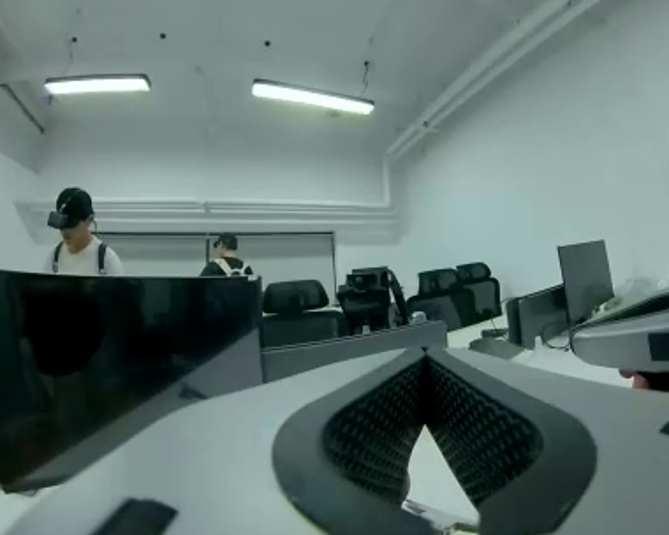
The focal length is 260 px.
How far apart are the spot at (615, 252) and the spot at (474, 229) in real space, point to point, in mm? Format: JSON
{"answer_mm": 1444}

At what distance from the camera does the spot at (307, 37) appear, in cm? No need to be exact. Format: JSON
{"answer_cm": 212}

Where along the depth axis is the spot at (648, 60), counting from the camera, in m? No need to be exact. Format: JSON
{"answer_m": 0.57}

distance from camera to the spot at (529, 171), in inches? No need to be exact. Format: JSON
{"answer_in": 69}

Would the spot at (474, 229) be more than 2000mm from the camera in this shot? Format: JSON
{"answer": true}

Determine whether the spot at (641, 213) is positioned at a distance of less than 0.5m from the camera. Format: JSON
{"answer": false}

